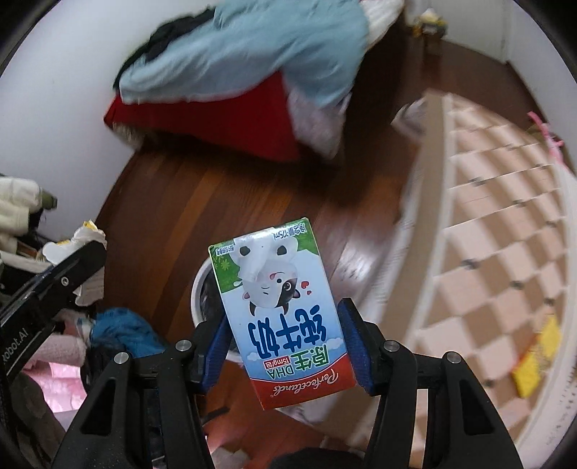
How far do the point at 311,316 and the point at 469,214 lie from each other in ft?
0.818

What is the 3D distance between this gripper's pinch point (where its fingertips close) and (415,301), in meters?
0.148

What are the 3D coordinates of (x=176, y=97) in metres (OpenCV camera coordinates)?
(-0.410, -0.543, 0.613)

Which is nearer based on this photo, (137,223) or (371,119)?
(371,119)

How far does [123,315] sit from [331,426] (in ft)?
2.799

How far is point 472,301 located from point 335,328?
199 mm

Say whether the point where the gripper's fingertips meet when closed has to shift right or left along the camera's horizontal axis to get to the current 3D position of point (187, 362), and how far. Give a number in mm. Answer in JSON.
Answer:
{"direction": "left", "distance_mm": 37}

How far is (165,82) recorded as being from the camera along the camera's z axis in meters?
0.538

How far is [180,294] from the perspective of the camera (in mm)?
812

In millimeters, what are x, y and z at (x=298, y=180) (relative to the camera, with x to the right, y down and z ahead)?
(43, -242, 819)

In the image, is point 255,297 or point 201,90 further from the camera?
point 201,90

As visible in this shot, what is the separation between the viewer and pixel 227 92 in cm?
50.7

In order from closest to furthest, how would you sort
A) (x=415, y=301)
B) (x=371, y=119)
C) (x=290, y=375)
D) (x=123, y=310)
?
(x=290, y=375) → (x=415, y=301) → (x=123, y=310) → (x=371, y=119)

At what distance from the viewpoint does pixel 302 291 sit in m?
0.090

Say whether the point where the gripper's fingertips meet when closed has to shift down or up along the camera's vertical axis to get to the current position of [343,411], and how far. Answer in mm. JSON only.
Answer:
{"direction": "down", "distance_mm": 135}

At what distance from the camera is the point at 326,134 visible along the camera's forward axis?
525 mm

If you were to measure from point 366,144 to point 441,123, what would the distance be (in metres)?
0.583

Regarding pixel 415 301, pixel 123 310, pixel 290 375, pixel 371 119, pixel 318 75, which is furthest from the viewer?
pixel 371 119

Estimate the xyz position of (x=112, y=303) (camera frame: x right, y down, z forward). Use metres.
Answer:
(-0.989, 0.331, 0.943)

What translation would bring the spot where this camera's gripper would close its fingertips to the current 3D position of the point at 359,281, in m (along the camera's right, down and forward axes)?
(0.216, 0.073, 0.509)

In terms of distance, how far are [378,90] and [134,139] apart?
5.295 ft

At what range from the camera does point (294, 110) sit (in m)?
0.509

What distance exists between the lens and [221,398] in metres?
0.625

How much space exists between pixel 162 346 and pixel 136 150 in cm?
145.8

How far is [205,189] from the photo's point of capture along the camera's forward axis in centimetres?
96.0

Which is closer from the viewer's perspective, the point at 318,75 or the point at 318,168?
the point at 318,75

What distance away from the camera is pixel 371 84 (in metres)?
0.912
